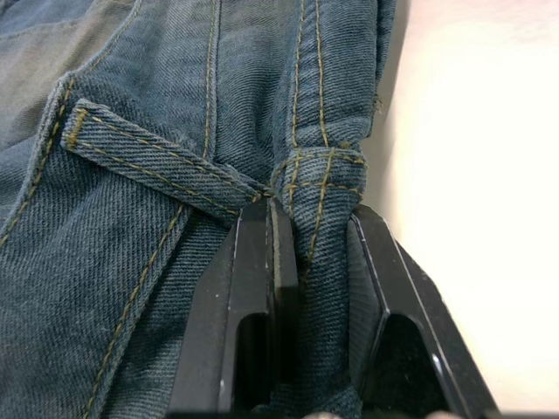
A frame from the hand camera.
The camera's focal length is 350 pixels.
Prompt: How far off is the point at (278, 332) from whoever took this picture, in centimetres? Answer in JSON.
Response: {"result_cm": 6.3}

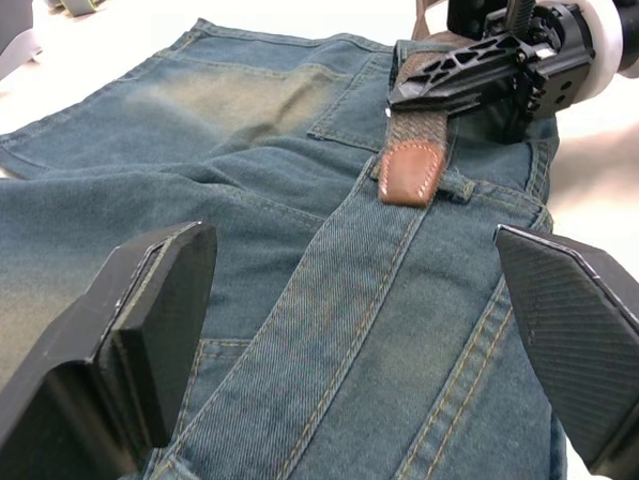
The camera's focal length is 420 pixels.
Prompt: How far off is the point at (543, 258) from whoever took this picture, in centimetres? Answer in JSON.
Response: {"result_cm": 8.3}

